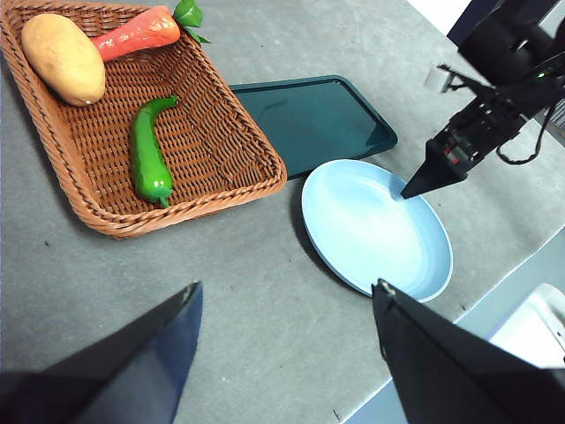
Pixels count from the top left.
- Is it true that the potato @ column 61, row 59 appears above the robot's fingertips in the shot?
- yes
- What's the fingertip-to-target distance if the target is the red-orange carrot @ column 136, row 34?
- 41.2 cm
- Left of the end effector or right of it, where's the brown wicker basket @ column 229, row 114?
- left
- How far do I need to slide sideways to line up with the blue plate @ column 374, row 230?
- right by 10.4 cm
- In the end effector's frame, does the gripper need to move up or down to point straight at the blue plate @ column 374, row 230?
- down
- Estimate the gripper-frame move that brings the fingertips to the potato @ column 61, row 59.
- left by 20.2 cm, up by 7.4 cm, forward by 26.7 cm
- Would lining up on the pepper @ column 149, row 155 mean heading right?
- no
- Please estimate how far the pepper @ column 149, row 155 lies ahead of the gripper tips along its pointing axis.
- 24.8 cm
